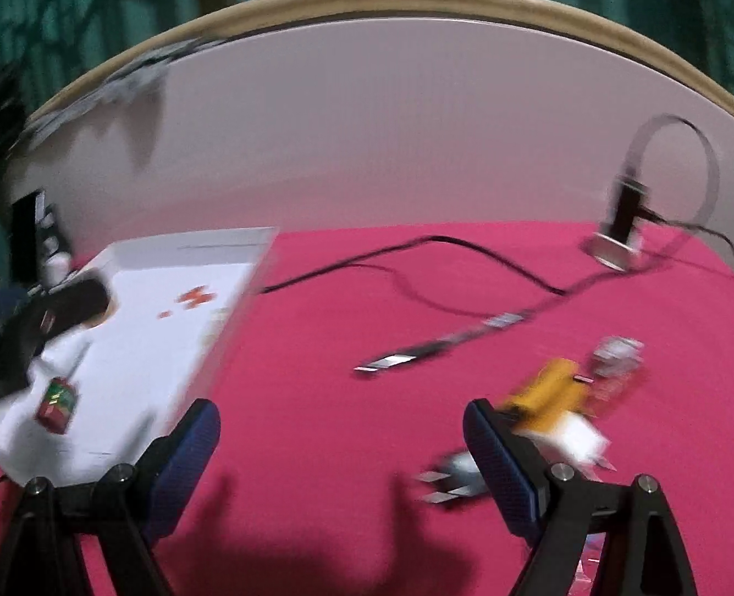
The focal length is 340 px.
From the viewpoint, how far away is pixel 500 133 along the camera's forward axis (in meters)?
0.34

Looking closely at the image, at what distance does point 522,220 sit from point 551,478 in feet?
1.30

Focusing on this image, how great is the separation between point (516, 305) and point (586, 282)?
100mm

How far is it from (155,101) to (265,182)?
0.18 m

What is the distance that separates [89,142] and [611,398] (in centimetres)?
63.8

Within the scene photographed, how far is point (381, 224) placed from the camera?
41.0 centimetres

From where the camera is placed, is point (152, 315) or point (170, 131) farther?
point (170, 131)

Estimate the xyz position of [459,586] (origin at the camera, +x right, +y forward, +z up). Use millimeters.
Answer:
(49, 117, -141)

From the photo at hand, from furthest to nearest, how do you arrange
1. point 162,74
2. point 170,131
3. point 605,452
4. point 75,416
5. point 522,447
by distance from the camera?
point 170,131, point 162,74, point 75,416, point 605,452, point 522,447

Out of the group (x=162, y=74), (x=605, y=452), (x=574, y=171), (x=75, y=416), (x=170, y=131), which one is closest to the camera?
(x=605, y=452)

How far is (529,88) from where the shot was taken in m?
0.30

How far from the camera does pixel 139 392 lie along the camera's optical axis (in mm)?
216

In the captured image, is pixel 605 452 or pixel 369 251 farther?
pixel 369 251

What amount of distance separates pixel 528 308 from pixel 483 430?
208 millimetres

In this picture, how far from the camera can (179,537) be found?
0.14m

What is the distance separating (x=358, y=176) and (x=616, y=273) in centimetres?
31.7

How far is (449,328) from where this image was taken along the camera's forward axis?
10.35 inches

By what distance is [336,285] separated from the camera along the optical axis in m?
0.32

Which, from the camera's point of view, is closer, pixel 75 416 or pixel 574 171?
pixel 75 416

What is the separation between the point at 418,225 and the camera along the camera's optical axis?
40.7 centimetres

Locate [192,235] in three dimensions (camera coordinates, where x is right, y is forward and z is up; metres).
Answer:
(-0.197, 0.345, 0.072)

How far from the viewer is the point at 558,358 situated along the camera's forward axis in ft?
0.75

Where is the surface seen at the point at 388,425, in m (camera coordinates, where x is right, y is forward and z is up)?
(0.014, 0.200, -0.079)
